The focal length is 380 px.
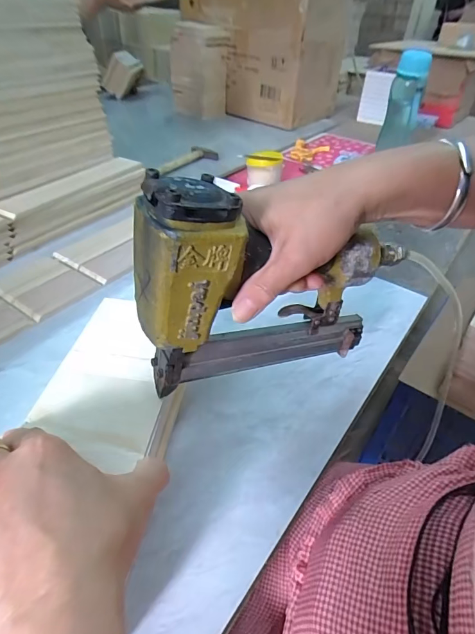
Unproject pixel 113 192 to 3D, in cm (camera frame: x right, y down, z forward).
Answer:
(-22.3, -22.5, 68.5)

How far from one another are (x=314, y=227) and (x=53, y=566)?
22.3 centimetres

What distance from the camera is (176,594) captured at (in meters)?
0.26

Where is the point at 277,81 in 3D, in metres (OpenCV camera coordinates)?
(0.120, -0.706, 1.137)

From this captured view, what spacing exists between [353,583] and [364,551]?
2.4 cm

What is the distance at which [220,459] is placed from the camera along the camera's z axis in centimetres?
33.9

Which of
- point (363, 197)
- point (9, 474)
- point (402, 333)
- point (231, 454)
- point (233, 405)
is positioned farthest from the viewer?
point (402, 333)

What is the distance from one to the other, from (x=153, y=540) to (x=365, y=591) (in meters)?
0.16

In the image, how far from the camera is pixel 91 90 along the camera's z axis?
25.12 inches

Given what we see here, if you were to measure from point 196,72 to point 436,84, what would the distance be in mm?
724

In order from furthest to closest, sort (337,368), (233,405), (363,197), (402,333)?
(402,333)
(337,368)
(233,405)
(363,197)

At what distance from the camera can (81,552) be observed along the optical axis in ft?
0.56

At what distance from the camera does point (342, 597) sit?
277 millimetres

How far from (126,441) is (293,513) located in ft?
0.49

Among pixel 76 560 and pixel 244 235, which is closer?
pixel 76 560

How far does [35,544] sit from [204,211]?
0.18 m

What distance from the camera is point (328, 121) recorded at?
1250 mm

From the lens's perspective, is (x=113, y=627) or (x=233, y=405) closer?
(x=113, y=627)

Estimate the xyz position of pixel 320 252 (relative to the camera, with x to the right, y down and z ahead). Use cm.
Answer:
(5.4, -4.2, 24.7)

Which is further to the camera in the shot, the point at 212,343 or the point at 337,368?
the point at 337,368

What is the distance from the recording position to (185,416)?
37.4 cm

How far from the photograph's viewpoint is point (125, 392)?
315mm

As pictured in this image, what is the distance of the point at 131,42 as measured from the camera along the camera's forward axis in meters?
1.72
